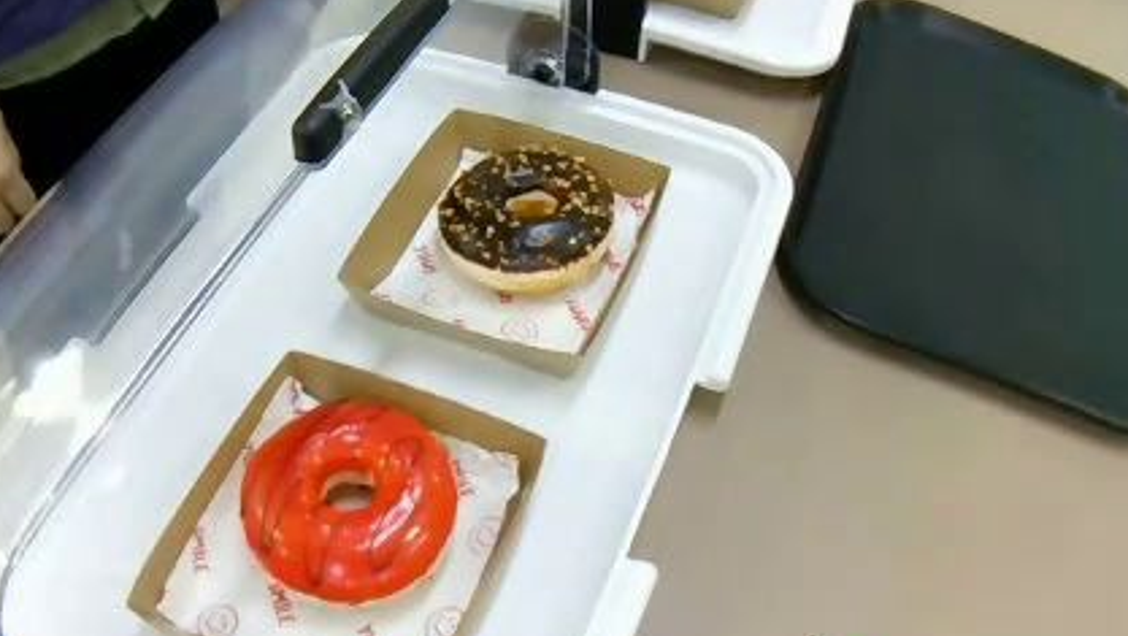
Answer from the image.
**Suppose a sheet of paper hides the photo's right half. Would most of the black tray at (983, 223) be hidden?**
yes

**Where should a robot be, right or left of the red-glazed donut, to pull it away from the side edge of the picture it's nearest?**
right

